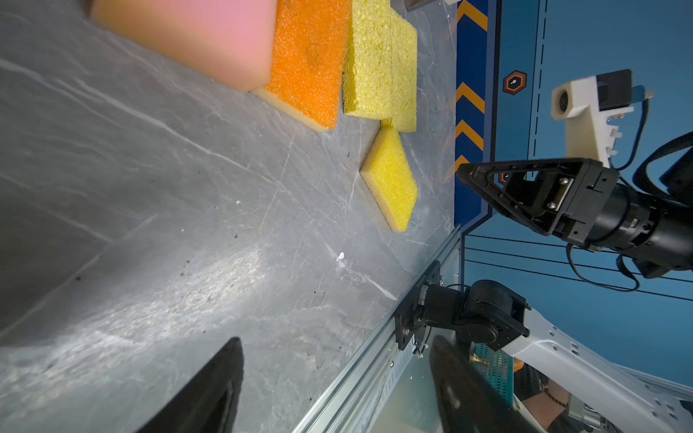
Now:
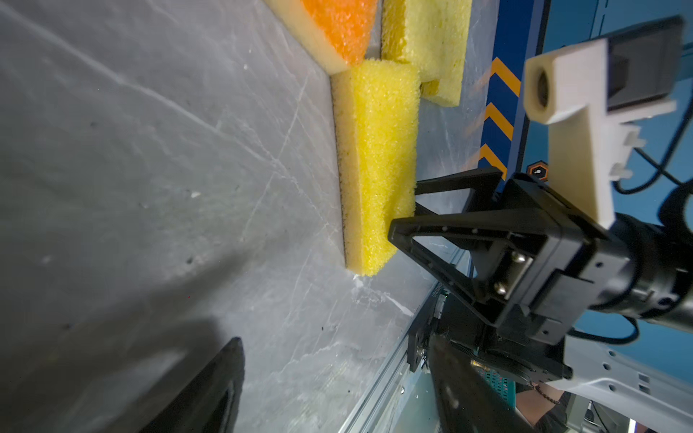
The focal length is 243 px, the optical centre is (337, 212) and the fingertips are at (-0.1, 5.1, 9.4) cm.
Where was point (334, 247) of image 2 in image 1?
[319, 236]
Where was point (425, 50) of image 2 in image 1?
[375, 101]
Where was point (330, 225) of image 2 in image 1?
[315, 221]
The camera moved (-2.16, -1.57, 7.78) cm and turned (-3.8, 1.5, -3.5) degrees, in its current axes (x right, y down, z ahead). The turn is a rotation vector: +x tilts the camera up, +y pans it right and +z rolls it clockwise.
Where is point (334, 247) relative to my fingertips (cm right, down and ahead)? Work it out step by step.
Match in image 1: (319, 236)
Lens distortion: small
Corrected for the turn = (319, 236) rotated by (3.8, -1.5, 3.5) degrees = (312, 219)
Shift in y = 219 - 247 = -28 px
Pixels from centre = 219 - 212 = 7 px
Depth = (focal length * move down - pixels from centre * move ahead) / shift = (243 * (-1.57) - 7 * 7.78) / (-28) = (-381.51 - 54.46) / (-28) = -435.97 / (-28) = 15.6 cm
Right of the camera = (x - centre x) * depth / focal length = (334 - 337) * 15.6 / 243 = -0.2 cm
Down from the camera = (y - centre y) * depth / focal length = (247 - 212) * 15.6 / 243 = 2.2 cm
Offset = (right, down, depth) - fingertips = (-0.2, 2.2, 15.6) - (-0.1, 5.1, 9.4) = (-0.1, -2.9, 6.2) cm
Is that point where the fingertips would close? no
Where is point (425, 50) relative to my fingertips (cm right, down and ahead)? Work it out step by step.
Match in image 1: (375, 101)
Lens distortion: small
Corrected for the turn = (375, 101) rotated by (3.8, -1.5, 3.5) degrees = (377, 84)
Shift in x = 377 - 425 = -48 px
Pixels from centre = 377 - 337 = 40 px
Depth = (focal length * move right - pixels from centre * move ahead) / shift = (243 * (-2.16) - 40 * 7.78) / (-48) = (-524.88 - 311.2) / (-48) = -836.08 / (-48) = 17.4 cm
Right of the camera: about 6.3 cm
Down from the camera: about -10.8 cm
Offset = (right, down, depth) - fingertips = (6.3, -10.8, 17.4) - (-0.1, 5.1, 9.4) = (6.4, -15.9, 8.0) cm
Is that point where the fingertips would close? no
